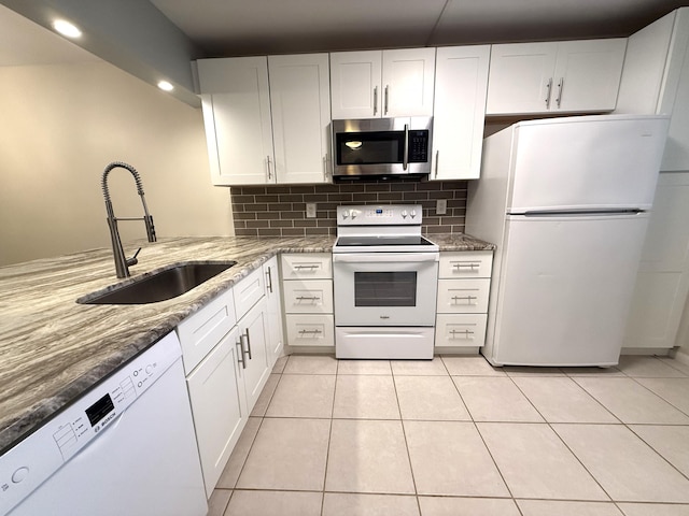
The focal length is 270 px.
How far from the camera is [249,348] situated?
143 cm

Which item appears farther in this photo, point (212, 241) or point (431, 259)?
point (212, 241)

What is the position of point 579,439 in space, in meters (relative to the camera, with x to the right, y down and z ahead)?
(1.20, 0.93, 1.37)

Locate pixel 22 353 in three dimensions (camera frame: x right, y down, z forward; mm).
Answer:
(-780, 230, 650)

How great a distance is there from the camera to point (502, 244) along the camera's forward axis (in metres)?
1.77

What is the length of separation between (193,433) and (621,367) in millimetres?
2681

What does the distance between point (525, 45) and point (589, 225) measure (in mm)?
1248

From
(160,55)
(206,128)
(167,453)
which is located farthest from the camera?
(206,128)

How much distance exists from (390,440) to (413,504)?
30 centimetres

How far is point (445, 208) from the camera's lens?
2.33 m

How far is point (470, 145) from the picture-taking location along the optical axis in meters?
1.93

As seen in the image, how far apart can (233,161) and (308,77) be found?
2.66ft

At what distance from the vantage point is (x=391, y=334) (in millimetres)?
1987

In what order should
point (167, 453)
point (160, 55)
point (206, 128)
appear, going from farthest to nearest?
1. point (206, 128)
2. point (160, 55)
3. point (167, 453)

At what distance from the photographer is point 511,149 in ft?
5.36

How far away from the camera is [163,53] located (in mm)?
1626

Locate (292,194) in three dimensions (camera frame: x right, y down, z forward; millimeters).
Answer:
(-460, -564, 2367)

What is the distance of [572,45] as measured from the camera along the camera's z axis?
5.79ft

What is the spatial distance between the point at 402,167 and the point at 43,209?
3240 mm

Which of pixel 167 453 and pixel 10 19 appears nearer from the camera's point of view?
pixel 167 453

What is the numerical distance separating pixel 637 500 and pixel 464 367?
943 mm

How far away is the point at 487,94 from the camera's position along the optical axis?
6.09ft
